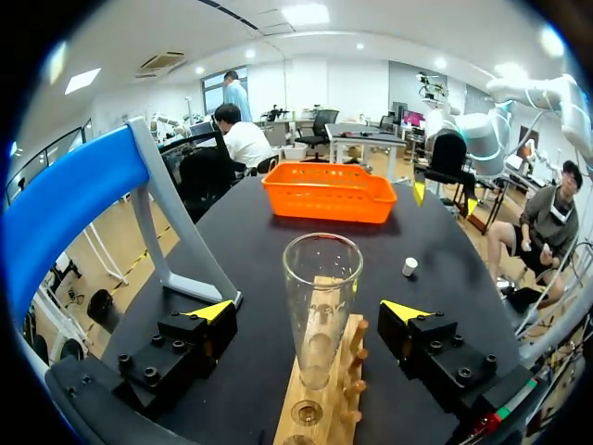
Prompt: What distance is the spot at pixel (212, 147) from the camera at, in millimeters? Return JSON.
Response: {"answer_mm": 892}

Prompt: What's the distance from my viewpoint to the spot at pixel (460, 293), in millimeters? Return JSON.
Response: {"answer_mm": 251}

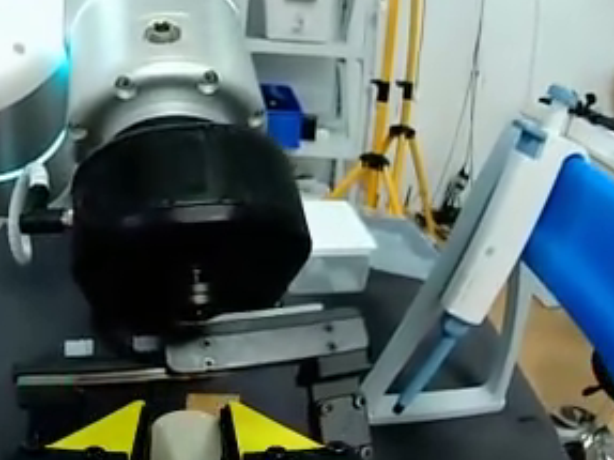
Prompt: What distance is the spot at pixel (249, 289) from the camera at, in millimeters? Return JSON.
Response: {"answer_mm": 135}

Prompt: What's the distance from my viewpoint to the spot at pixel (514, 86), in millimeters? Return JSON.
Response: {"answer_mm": 2446}

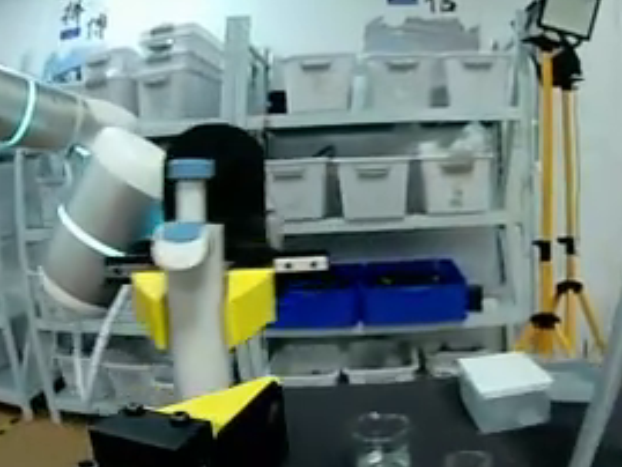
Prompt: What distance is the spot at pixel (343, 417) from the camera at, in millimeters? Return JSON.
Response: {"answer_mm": 693}

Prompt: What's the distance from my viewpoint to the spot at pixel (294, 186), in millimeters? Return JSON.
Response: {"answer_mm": 1857}

